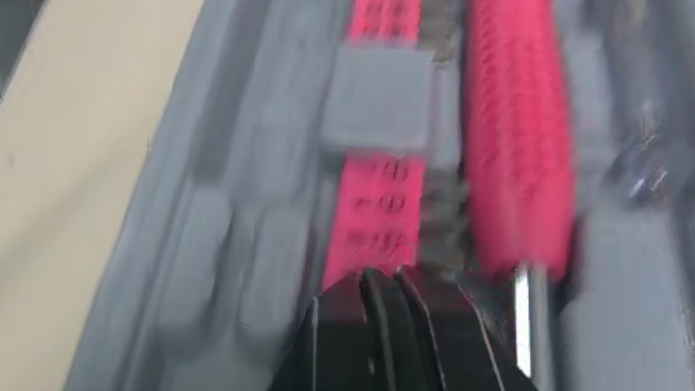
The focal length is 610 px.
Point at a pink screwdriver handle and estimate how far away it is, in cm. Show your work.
Pixel: (517, 156)
Opposite edges: (466, 101), (568, 99)
Apparent size = sqrt((568 - 466)^2 + (101 - 99)^2) = 102 px
Physical size ≈ 2.1 cm
Distance = focal length * physical size / apparent size = 610 * 2.1 / 102 = 12.6 cm
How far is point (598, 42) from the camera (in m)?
0.14
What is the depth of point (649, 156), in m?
0.13
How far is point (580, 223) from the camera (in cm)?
11.2
